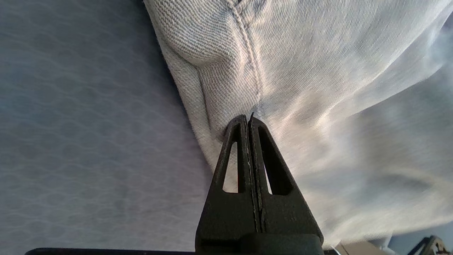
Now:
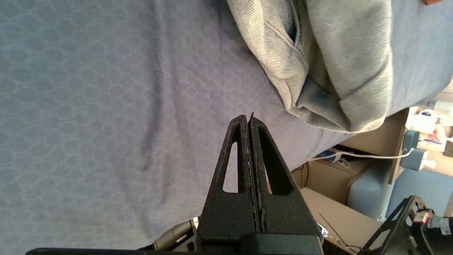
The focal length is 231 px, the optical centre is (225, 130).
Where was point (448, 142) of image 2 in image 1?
out of view
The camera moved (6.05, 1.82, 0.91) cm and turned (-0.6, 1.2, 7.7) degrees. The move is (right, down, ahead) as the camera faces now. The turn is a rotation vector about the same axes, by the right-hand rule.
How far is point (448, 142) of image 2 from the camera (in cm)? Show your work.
Same point in image 1: out of view, so can't triangulate
Depth by eye ≈ 112.2 cm
